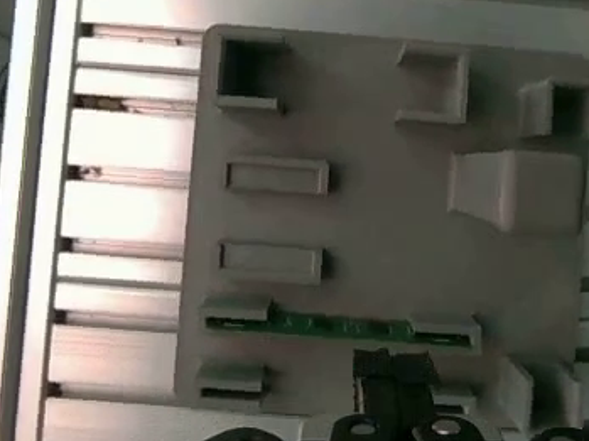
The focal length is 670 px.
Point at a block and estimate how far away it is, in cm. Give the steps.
Position in the image: (524, 191)
Opposite edges: (515, 151), (515, 234)
Apparent size = 234 - 151 = 83 px
True size ≈ 2.8 cm
Depth = focal length × true size / apparent size = 670 × 2.8 / 83 = 22.6 cm
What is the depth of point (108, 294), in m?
0.37
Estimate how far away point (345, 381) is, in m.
0.36
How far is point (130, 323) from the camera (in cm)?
36.9
